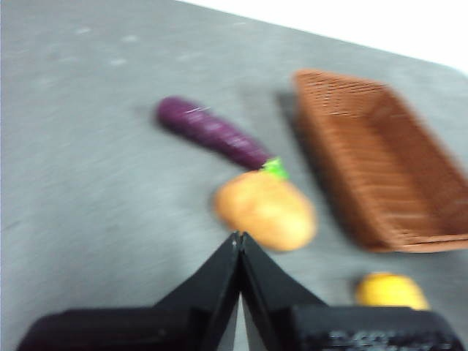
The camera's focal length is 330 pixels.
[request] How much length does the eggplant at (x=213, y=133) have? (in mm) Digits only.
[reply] 138
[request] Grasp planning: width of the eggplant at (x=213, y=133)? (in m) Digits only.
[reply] 0.040
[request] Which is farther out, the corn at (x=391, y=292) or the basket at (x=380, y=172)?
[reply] basket
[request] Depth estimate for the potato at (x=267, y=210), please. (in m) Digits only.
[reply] 0.282
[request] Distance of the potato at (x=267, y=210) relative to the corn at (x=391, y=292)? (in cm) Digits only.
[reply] 13.0
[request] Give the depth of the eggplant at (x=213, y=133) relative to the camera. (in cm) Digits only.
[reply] 37.0
